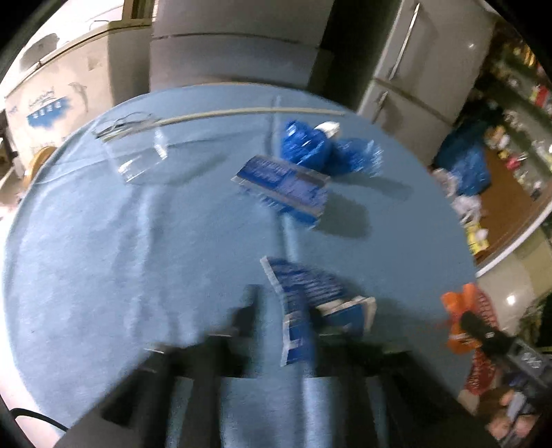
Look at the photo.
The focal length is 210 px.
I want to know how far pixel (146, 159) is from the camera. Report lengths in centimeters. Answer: 24.0
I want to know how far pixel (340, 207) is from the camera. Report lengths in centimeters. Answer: 25.0
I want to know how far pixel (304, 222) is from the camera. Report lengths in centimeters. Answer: 21.7
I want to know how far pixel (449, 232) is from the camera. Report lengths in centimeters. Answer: 28.4
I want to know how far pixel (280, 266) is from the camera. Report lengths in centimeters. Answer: 18.7
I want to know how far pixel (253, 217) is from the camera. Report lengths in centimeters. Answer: 21.5
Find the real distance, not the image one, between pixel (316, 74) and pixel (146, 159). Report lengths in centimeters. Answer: 130.3
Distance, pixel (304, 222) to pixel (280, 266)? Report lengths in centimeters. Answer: 5.6
